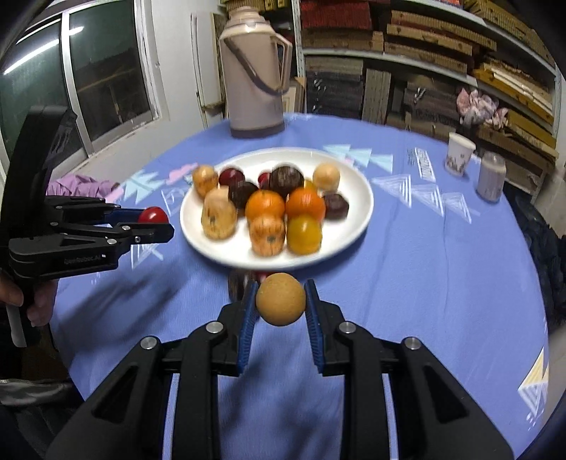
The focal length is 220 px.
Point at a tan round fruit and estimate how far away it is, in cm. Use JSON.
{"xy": [280, 299], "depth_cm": 10.2}
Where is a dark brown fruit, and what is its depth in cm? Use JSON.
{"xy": [236, 283], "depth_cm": 18.1}
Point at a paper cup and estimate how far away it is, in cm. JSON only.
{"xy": [459, 154], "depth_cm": 33.1}
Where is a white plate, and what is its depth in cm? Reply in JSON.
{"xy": [361, 198], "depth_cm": 27.1}
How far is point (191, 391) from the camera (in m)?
0.04
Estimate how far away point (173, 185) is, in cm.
38.9
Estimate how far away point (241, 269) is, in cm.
19.2
